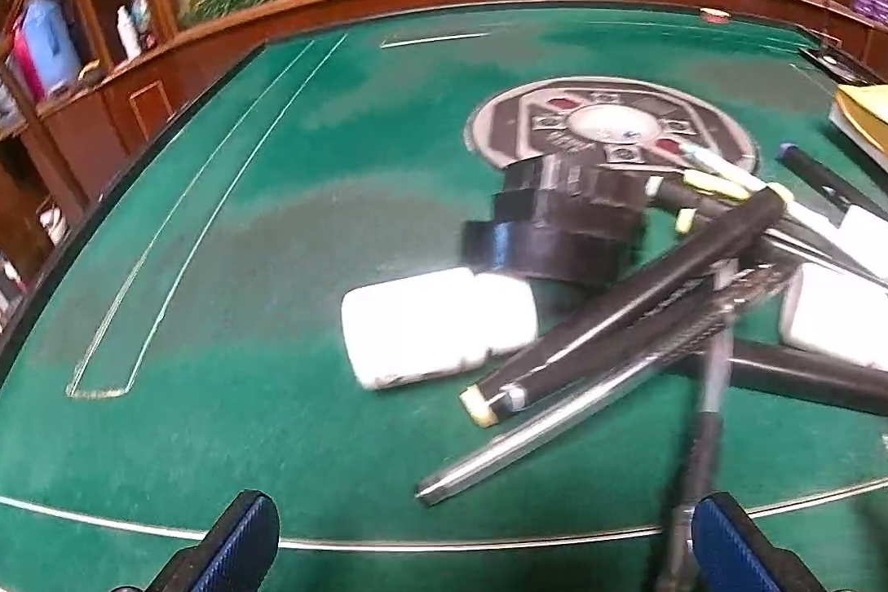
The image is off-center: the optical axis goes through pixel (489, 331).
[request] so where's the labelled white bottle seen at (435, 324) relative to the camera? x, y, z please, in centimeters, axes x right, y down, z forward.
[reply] (-1.5, -0.7, 15.6)
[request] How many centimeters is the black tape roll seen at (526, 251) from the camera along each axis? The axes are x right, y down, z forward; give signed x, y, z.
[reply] (1.3, -3.1, 15.8)
